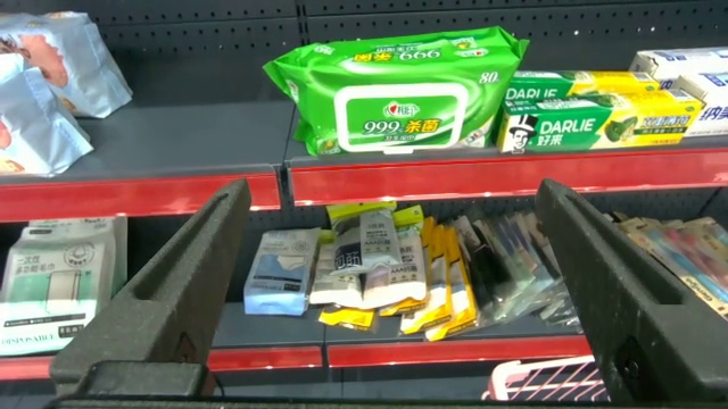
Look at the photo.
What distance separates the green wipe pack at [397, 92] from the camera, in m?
0.313m
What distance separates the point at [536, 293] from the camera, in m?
0.649m
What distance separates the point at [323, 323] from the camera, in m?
0.693m
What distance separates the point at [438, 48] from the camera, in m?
0.325m
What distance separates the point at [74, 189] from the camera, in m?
0.392m
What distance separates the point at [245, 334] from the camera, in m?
0.690m
